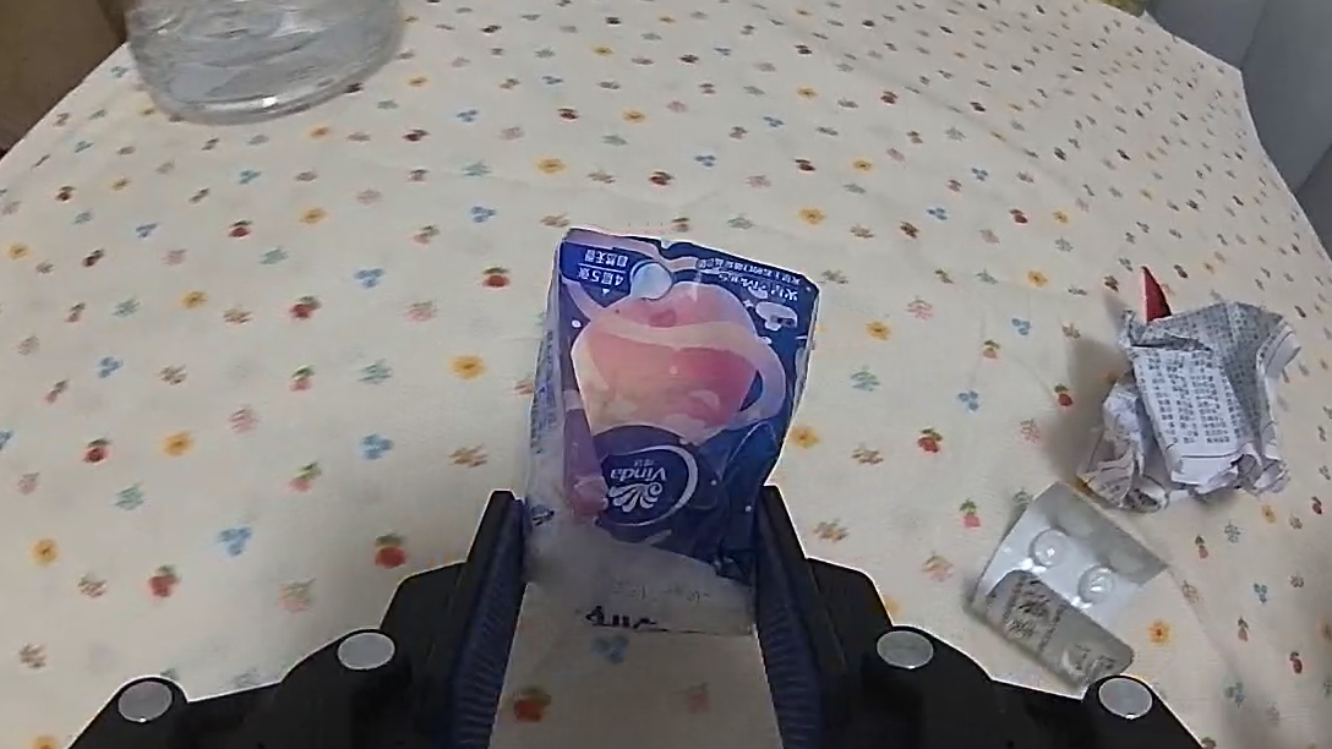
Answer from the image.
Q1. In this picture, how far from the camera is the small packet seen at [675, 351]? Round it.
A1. The small packet seen at [675, 351] sits about 13cm away.

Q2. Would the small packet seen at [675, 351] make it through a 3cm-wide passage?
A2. no

